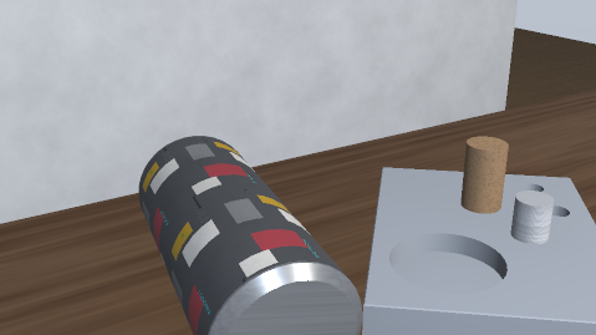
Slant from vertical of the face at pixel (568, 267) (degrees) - 90 degrees
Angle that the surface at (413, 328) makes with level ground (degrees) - 90 degrees
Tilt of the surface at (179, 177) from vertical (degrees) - 59 degrees
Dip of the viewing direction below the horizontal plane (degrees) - 22 degrees
